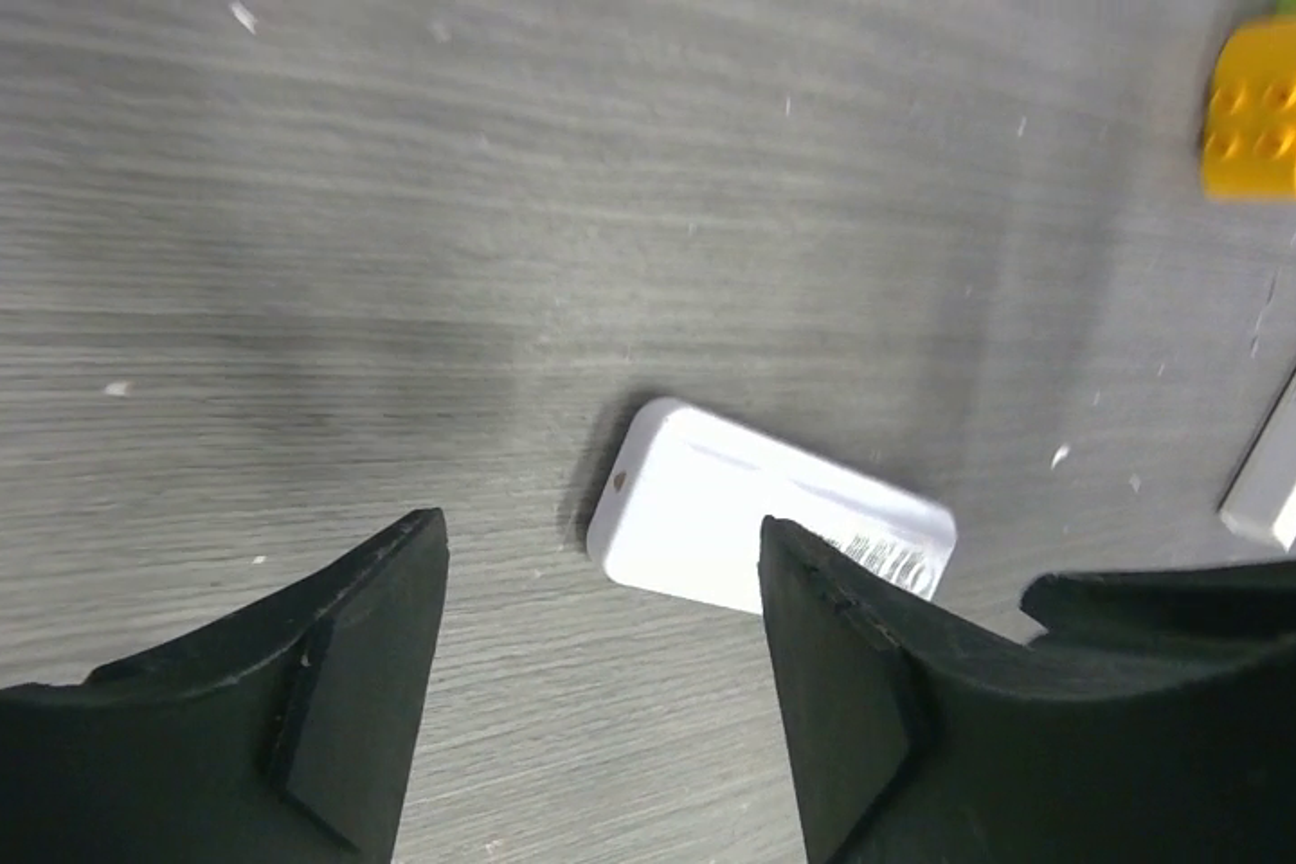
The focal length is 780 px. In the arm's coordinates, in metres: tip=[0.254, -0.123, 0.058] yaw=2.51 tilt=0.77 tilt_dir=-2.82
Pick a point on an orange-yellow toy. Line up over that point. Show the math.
Orange-yellow toy: at (1295, 63)
Where the gripper would land: (502, 462)
Offset right in the image ~ 0.284 m
Offset up in the image ~ 0.110 m
Image right, in the arm's axes = (cos(yaw), sin(yaw)) = (cos(2.51), sin(2.51)) = (-0.807, 0.590)
Image up, in the arm's axes = (-sin(yaw), cos(yaw)) = (-0.590, -0.807)
Move = offset right * image right + offset up * image up = 0.284 * (-0.807, 0.590) + 0.110 * (-0.590, -0.807) = (-0.294, 0.079) m
Target = tip + move = (0.254, -0.123) + (-0.294, 0.079) = (-0.040, -0.044) m
Distance to move = sqrt((-0.294)**2 + 0.079**2) = 0.304 m
Lined up before moving (within 0.02 m)? 0.304 >= 0.02, so no
